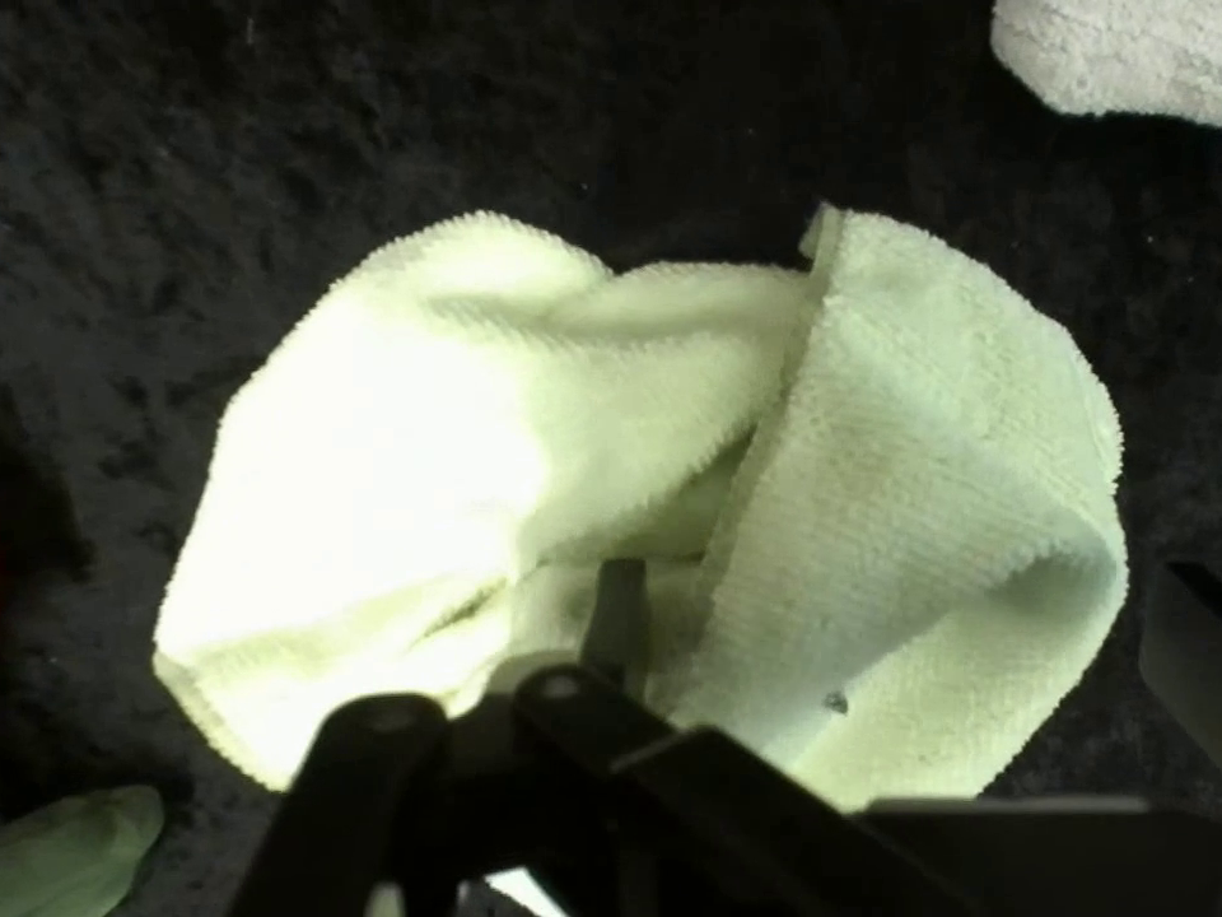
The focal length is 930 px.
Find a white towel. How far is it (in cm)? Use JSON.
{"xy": [824, 434], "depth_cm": 14.5}
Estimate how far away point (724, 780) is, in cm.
9.1
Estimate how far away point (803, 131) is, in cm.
19.6
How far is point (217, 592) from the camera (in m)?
0.20
